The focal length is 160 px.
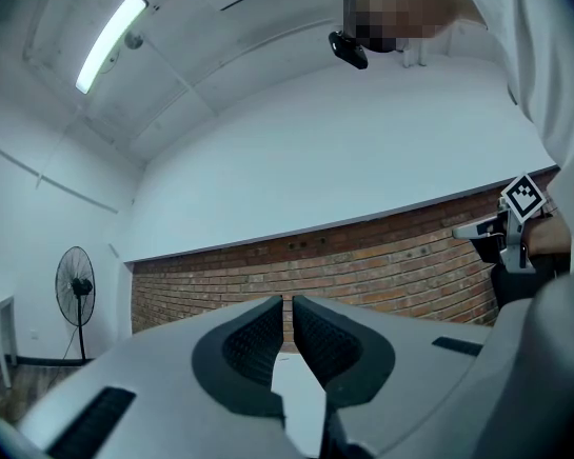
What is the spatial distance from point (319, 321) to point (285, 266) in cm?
86.4

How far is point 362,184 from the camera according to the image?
2.515ft

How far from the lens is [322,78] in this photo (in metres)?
1.13

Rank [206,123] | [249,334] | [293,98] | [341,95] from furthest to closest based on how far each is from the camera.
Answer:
1. [206,123]
2. [293,98]
3. [341,95]
4. [249,334]

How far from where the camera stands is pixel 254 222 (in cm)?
92.1

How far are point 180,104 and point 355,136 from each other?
190.0 cm

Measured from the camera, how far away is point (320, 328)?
80 millimetres

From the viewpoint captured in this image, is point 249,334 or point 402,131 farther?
point 402,131

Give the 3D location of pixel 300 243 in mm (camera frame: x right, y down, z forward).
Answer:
(81, 85, 937)

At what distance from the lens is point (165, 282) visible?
125.5 centimetres

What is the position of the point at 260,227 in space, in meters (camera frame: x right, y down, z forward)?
(-0.150, -0.008, 0.897)

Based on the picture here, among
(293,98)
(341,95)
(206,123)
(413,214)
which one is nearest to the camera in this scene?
(413,214)

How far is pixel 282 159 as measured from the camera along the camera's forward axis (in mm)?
984

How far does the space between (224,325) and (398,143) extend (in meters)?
1.11

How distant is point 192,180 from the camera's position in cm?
127.2

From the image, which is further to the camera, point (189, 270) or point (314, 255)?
point (189, 270)

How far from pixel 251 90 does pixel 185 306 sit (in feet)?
7.26

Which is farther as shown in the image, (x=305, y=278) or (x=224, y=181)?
(x=224, y=181)

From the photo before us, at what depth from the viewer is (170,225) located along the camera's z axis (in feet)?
3.99

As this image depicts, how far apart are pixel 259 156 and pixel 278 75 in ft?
3.63

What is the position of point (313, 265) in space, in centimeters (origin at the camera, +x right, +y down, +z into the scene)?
(14.7, 20.5, 87.8)

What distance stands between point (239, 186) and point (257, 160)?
23.0 centimetres

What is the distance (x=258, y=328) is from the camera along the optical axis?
3.17 inches
